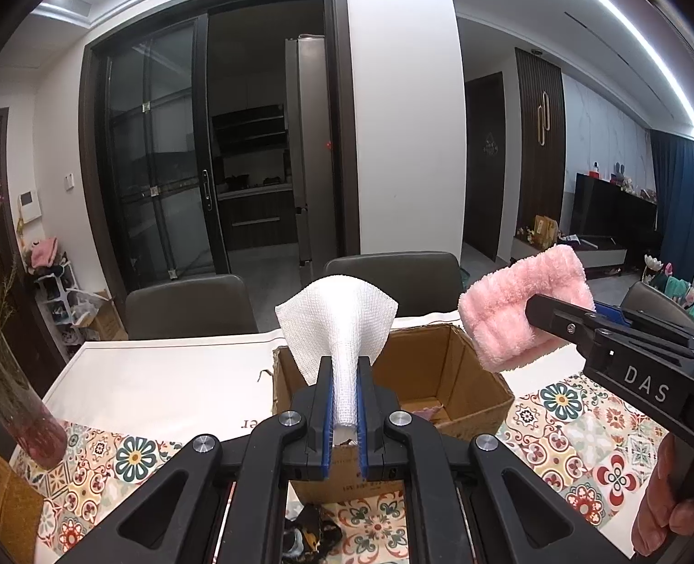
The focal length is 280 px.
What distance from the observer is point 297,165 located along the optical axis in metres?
1.456

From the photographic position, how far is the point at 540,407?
14.10 inches

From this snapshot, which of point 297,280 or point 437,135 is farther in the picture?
point 297,280

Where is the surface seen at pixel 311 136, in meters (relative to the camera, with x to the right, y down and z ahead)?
(-0.189, -0.786, 1.364)

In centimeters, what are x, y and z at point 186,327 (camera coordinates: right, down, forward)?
(-40.3, 11.0, 61.6)

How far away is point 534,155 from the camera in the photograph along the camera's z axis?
202.5 cm

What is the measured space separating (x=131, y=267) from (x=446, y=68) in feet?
7.037

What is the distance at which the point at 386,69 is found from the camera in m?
1.055

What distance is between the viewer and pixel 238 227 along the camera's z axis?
318.6 centimetres

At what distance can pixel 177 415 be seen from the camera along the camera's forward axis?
0.381 meters

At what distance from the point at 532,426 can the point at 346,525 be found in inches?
12.37

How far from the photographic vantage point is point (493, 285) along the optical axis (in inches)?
5.88

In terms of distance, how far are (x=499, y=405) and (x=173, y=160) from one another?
1632 millimetres

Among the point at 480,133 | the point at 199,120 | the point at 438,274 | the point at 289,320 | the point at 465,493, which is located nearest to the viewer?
the point at 465,493

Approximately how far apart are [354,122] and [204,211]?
87.3 cm

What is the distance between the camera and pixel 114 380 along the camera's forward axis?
43.7 centimetres

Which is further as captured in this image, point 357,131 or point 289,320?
point 357,131

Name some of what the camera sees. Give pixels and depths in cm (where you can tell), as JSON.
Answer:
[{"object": "patterned floral cloth", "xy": [575, 421]}, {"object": "white runner", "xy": [164, 376], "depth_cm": 46.8}, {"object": "white woven cloth", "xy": [335, 323], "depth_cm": 12.8}, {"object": "open cardboard box", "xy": [475, 389], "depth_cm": 30.0}]
